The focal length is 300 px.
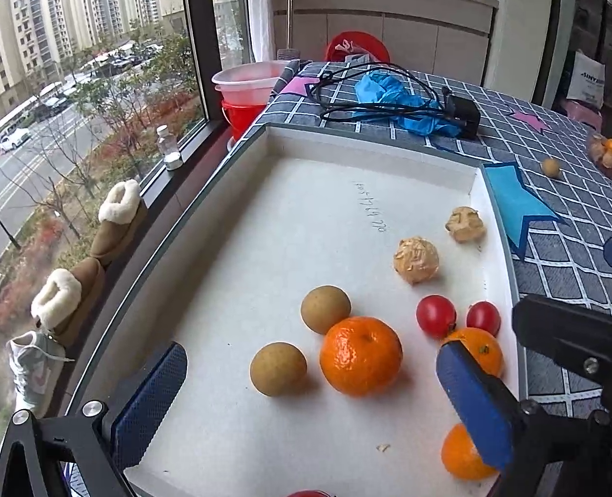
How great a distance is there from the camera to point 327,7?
1.14 meters

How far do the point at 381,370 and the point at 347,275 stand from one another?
0.08m

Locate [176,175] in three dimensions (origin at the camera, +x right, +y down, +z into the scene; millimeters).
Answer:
(-451, -256, 961)

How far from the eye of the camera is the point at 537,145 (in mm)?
341

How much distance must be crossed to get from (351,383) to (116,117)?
109.0 cm

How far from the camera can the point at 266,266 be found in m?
0.20

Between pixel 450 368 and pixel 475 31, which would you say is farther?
pixel 475 31

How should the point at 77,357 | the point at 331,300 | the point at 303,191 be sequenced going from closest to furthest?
the point at 331,300 → the point at 303,191 → the point at 77,357

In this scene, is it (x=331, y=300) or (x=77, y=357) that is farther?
(x=77, y=357)

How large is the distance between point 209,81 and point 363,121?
3.479 feet

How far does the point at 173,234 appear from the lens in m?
0.17

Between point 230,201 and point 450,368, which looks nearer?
point 450,368

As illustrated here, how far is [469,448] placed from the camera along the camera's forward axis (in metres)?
0.09

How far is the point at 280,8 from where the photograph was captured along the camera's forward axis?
1163 millimetres

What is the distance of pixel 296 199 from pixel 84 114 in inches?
35.70

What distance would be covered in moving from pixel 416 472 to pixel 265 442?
76 mm

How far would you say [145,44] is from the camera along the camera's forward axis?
81.1cm

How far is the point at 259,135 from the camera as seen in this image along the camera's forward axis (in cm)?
25.9

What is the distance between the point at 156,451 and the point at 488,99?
0.69 m

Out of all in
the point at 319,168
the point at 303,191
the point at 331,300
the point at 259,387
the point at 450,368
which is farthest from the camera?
the point at 319,168

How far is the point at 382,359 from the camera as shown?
0.388ft

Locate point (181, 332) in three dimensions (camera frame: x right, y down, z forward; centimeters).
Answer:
(-7.4, 4.9, 16.2)

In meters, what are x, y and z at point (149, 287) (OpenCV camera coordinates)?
(-0.088, 0.021, 0.152)
